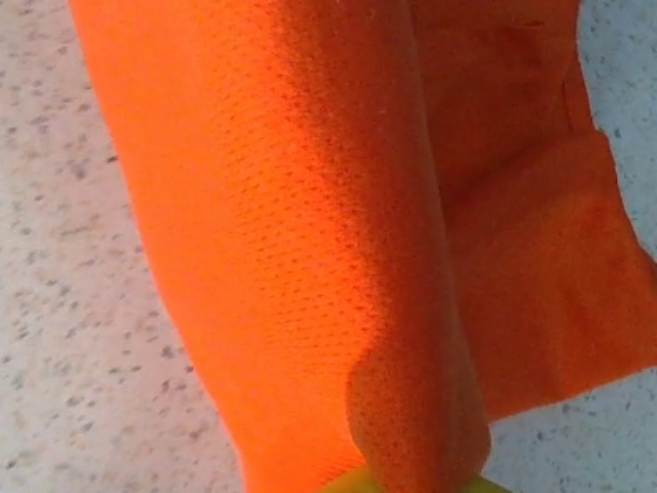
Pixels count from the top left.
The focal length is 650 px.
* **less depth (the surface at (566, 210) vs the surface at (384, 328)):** surface at (384, 328)
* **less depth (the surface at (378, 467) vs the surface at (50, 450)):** surface at (378, 467)
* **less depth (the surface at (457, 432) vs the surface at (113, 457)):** surface at (457, 432)
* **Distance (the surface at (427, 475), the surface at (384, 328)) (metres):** 0.02
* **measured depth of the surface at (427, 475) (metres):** 0.08
